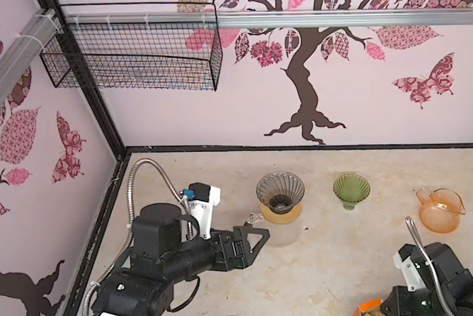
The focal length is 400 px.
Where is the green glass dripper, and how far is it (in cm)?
(351, 188), 107.5 cm
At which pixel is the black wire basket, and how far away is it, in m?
(179, 46), 0.962 m
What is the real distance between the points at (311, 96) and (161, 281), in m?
0.754
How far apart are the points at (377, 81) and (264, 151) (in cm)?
38.9
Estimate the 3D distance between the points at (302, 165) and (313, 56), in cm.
31.4
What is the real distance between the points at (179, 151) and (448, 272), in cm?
89.4
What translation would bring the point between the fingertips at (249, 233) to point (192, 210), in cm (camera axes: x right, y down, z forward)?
-8.4, -4.9, -8.6
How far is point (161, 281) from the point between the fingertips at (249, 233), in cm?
21.2
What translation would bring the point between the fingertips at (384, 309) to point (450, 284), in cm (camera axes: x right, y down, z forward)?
5.9, -9.7, -19.2
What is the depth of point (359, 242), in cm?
102.8
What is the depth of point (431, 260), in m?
0.622
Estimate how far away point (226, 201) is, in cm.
110.2
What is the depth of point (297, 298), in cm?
93.3
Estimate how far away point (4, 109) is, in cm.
77.5
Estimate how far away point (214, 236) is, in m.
0.633
